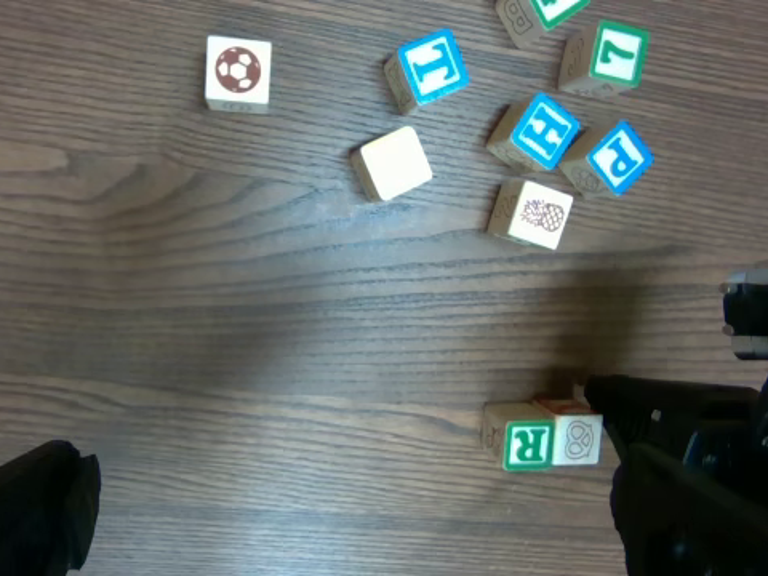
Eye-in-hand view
Operator: hand lined up w/ the pale patterned cube located at 236,56 to within 47 mm? Answer yes or no.
Robot: no
Operator: sideways and vertical correction to aim the gripper at the plain pale cube located at 389,160?
Robot: right 28 mm, up 15 mm
Operator: Would moving the gripper 290 mm in its pointing direction leave it still before the pale patterned cube located at 236,56? Answer yes or no.
Robot: no
Operator: Does the TCP fall short of the plain pale cube located at 389,160 after 380 mm along its heading? Answer yes or no.
Robot: no
